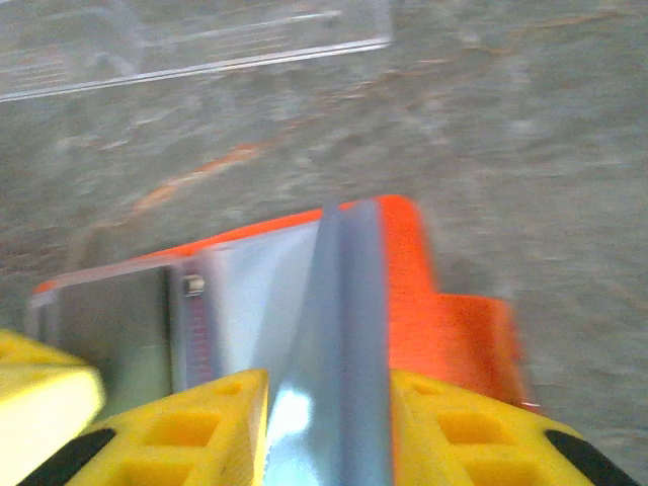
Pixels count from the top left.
Prompt: How long would a straight line from the surface at column 53, row 50 to the surface at column 81, row 418 be, in cm? Answer in a sentence.
Response: The vector from the surface at column 53, row 50 to the surface at column 81, row 418 has a length of 15.4 centimeters.

Prompt: Has the surface at column 53, row 50 got more than 30 centimeters of space between it and the camera? (yes/no)
Response: no

Prompt: For the surface at column 205, row 137 and the surface at column 81, row 418, which is farther from the camera? Answer in a sentence.
Response: When the surface at column 205, row 137 and the surface at column 81, row 418 are compared by camera distance, the farther is the surface at column 205, row 137.

Prompt: How far is it from the surface at column 119, row 260 over to the surface at column 327, row 174, in cm? Answer in a sentence.
Response: The estimated distance from the surface at column 327, row 174 to the surface at column 119, row 260 is 8.3 centimeters.

Prompt: Guess how far the surface at column 119, row 260 is from the lens. Give it in cm. Answer in a sentence.
Response: The distance between the lens and the surface at column 119, row 260 is 14.4 centimeters.

